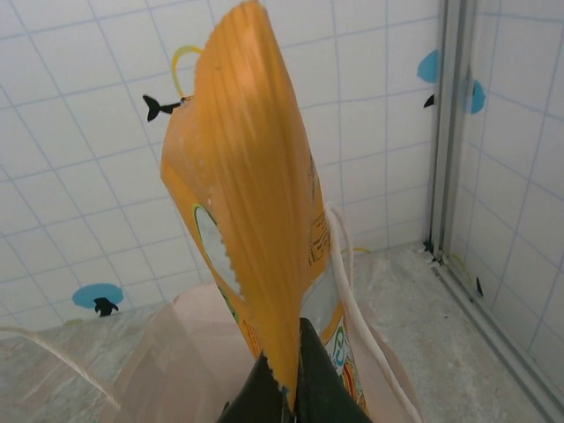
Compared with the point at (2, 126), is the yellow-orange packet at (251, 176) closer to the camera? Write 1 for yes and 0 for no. 1
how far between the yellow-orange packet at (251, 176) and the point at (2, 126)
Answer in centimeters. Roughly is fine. 54 cm
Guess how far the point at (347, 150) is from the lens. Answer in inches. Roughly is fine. 21 in
